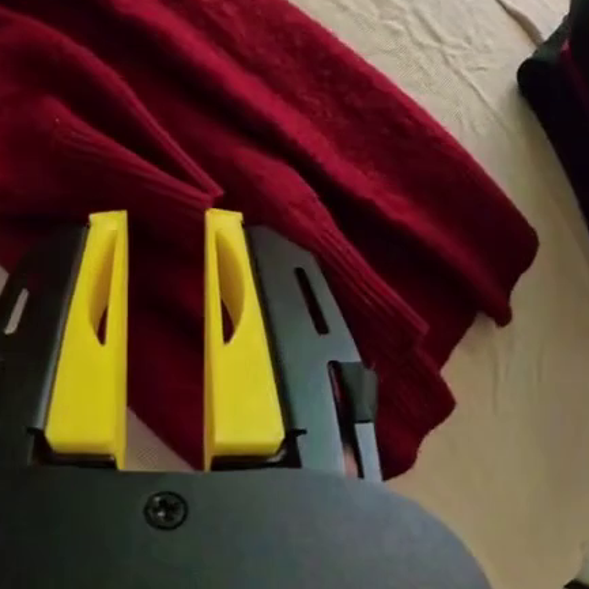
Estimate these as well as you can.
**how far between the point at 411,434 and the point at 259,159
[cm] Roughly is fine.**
20 centimetres.

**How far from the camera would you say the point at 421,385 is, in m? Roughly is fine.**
0.25 metres.

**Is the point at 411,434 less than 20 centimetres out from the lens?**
Nope.

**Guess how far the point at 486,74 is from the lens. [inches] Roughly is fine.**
13 inches.

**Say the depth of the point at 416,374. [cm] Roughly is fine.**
25 centimetres.

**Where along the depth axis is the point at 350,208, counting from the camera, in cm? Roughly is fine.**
24 centimetres.

